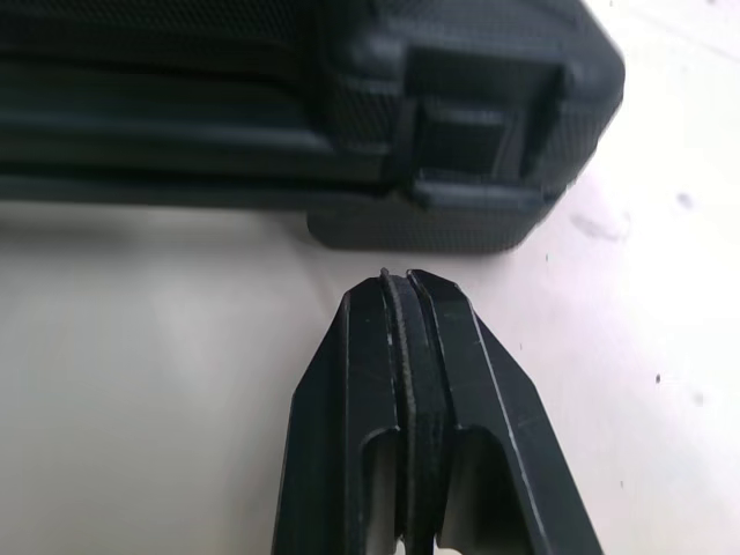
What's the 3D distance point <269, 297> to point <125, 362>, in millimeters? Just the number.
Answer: 35
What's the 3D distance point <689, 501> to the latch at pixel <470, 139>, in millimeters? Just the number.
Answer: 95
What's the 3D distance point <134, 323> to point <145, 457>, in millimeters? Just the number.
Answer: 31
